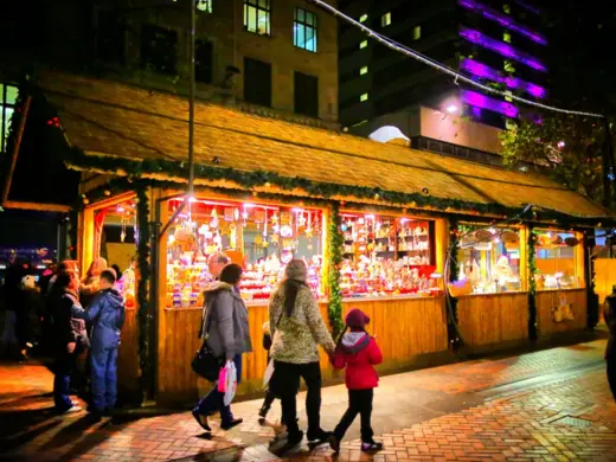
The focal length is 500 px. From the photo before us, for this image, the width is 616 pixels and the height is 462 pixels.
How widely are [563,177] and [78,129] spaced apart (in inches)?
864

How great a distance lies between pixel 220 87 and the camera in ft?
73.7

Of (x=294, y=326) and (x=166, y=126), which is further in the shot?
(x=166, y=126)

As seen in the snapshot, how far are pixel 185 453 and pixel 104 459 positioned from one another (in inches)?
29.5

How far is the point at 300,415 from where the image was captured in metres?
6.28

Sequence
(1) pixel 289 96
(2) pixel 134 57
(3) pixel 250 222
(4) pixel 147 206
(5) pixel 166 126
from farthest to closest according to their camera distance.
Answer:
(1) pixel 289 96 > (2) pixel 134 57 > (3) pixel 250 222 > (5) pixel 166 126 > (4) pixel 147 206

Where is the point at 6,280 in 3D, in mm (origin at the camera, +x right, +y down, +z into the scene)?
(-5984, 978, 10028)

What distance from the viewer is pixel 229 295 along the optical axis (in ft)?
18.5

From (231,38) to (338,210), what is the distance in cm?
1731

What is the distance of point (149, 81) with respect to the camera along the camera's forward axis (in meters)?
20.9

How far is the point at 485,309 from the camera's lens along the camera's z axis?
1077cm

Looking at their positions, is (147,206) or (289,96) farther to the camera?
(289,96)

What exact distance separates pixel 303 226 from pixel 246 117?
2.60m

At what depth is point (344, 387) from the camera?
305 inches

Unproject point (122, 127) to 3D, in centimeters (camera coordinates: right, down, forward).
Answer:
(-262, -147, 715)

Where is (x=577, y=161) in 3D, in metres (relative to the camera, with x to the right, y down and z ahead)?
(11.73, -3.01, 21.55)

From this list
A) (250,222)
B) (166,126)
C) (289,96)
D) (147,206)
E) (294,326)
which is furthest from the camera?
(289,96)

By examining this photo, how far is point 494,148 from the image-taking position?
126 feet

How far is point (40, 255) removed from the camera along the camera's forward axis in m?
19.6

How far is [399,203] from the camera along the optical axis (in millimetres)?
8922

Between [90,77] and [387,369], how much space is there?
733 cm

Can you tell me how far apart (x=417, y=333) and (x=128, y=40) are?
17.4m

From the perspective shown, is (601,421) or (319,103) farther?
(319,103)
